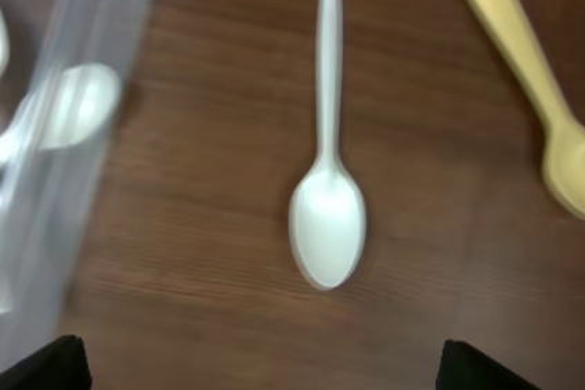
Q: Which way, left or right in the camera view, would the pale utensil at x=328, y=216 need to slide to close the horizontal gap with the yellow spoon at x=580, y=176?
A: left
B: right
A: B
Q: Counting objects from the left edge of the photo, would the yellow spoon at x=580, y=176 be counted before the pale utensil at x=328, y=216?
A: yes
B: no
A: B
